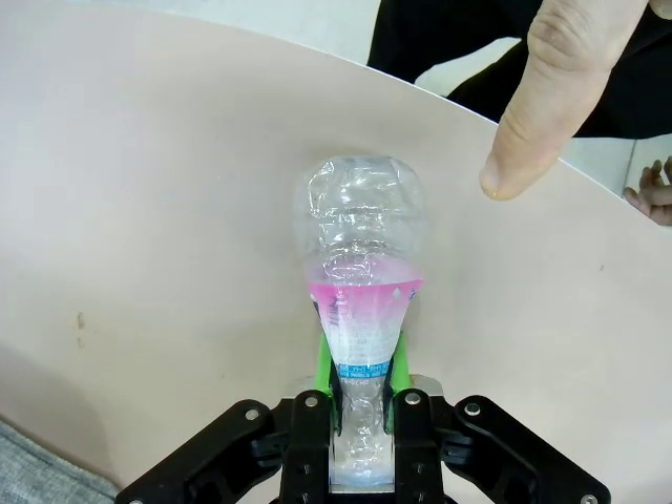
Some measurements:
(1) camera to the spot at pixel (623,205) distance pls
Roughly is fine.
Solution: 188 mm
(2) Identify whichever of the spot at pixel (285,420) and the spot at pixel (594,162) lies farther from the camera.
Solution: the spot at pixel (594,162)
(3) Is the spot at pixel (197,449) more distant from the camera than 110 mm?
Solution: nope
(4) Checking: how far is the spot at pixel (358,270) from my camera right now? Roughly is fine.
Solution: 126 mm
